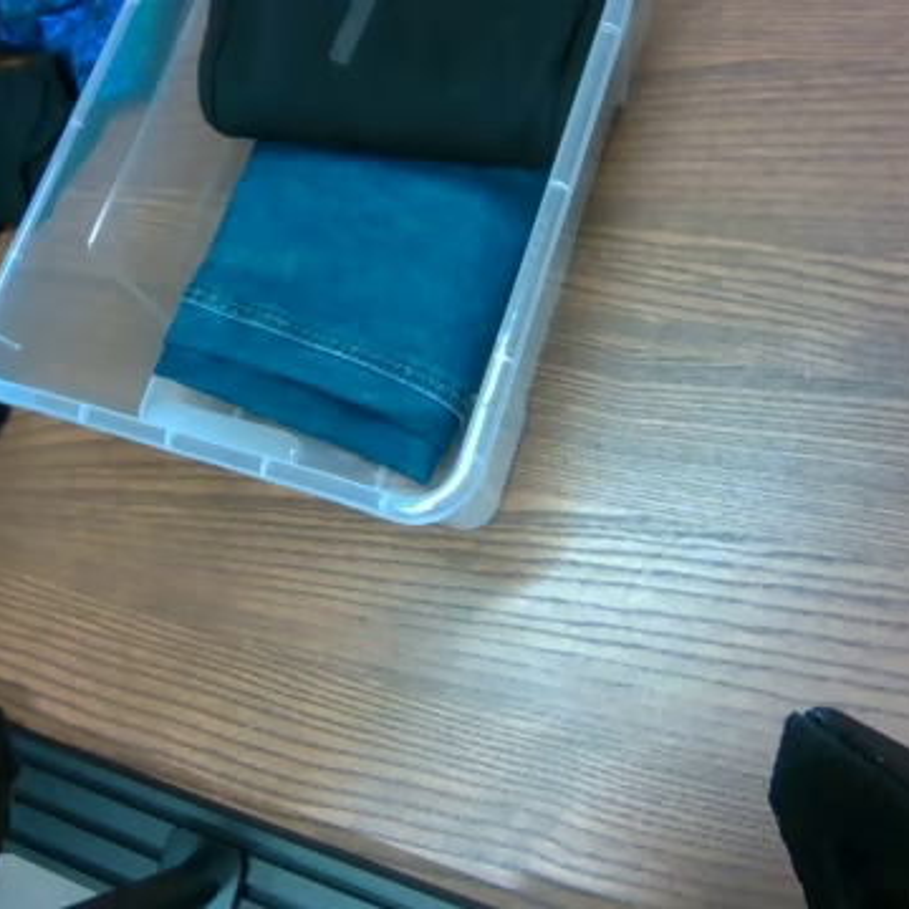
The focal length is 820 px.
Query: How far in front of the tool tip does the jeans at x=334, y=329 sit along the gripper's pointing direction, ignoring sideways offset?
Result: 35.6cm
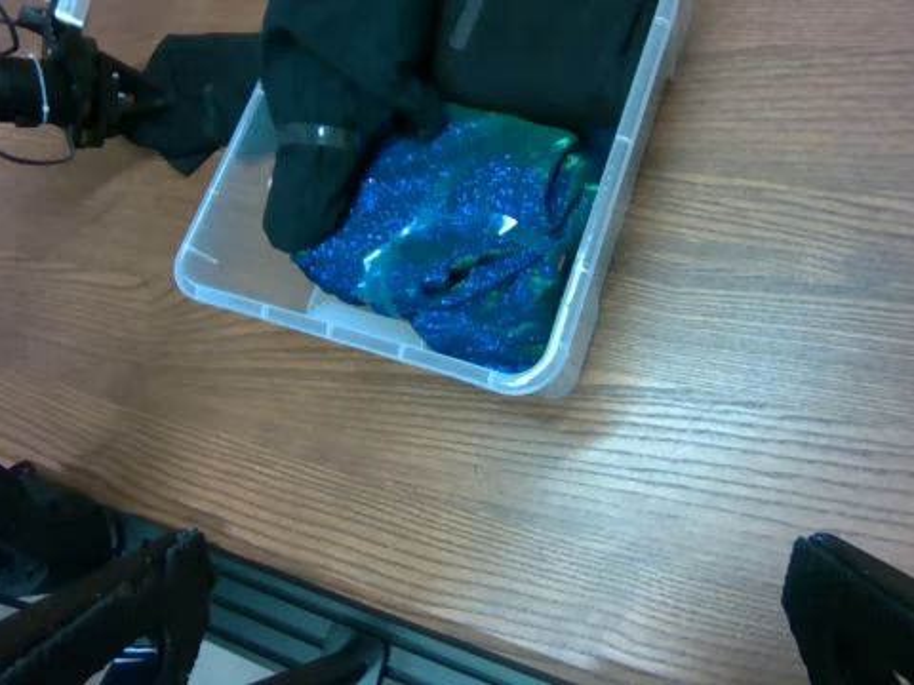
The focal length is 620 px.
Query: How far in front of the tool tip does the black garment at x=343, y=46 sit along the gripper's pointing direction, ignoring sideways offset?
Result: 37.2cm
